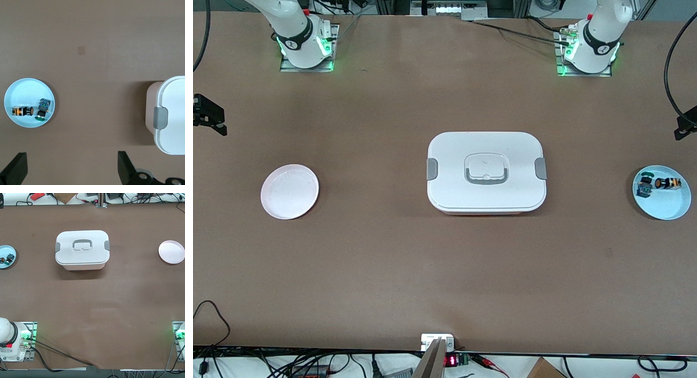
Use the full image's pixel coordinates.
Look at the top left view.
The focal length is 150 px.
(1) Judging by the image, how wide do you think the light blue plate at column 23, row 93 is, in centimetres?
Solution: 18.6 centimetres.
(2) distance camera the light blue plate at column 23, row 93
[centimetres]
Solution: 56.8 centimetres.
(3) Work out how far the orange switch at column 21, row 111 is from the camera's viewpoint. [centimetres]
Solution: 54.1 centimetres.
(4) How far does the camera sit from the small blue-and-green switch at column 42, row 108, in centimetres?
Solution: 54.8 centimetres.
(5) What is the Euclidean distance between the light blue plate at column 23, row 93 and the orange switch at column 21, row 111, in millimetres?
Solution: 72 millimetres.
